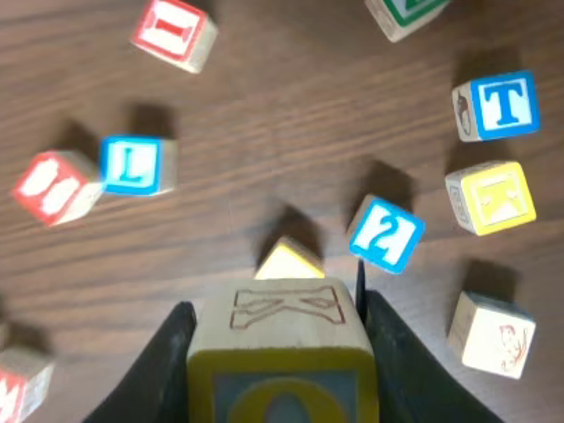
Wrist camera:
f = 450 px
the yellow block located at 496,187 physical width: 0.029 meters.
depth reading for the yellow block located at 496,187: 0.222 meters.
estimated 3D distance, the pale block located at 492,327 to the yellow block located at 496,187: 0.071 meters.
